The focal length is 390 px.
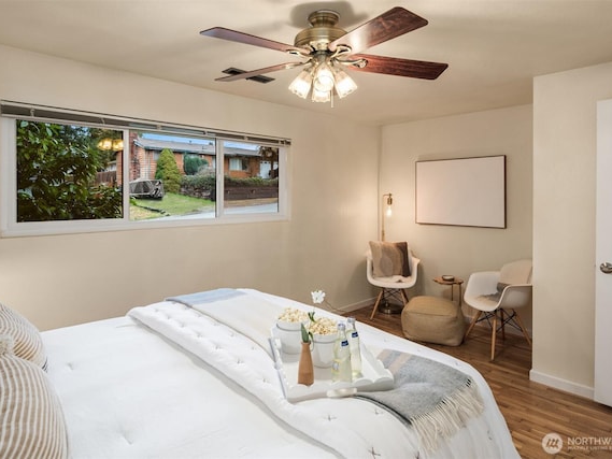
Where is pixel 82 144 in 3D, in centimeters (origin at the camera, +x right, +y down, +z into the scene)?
(-165, -63, 287)

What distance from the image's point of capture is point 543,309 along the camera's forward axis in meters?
3.10

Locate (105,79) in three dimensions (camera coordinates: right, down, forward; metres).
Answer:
(-1.45, -1.09, 2.81)

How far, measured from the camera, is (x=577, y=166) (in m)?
2.89

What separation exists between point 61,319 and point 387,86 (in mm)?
3053

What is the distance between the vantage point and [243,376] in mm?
1505

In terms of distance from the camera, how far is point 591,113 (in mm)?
2808

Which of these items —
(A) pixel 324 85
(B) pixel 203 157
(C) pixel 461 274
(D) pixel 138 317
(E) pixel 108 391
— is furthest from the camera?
(C) pixel 461 274

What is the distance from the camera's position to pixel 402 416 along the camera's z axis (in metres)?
1.30

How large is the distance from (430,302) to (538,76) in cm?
221

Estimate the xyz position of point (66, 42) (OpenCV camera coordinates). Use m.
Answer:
(-1.46, -1.14, 2.35)

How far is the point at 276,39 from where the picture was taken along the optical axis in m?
2.31

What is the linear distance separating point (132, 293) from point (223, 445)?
2.17 meters

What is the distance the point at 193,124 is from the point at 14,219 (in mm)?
1492

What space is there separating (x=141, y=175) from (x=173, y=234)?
552 millimetres

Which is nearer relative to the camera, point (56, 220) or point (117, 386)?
point (117, 386)

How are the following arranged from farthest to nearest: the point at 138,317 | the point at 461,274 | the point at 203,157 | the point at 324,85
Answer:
the point at 461,274 > the point at 203,157 > the point at 138,317 > the point at 324,85

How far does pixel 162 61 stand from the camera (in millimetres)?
2703

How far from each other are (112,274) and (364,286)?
3096 millimetres

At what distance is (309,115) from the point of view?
4275mm

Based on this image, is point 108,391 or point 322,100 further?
point 322,100

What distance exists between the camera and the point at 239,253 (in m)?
3.73

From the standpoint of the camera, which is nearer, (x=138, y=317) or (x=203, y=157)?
(x=138, y=317)
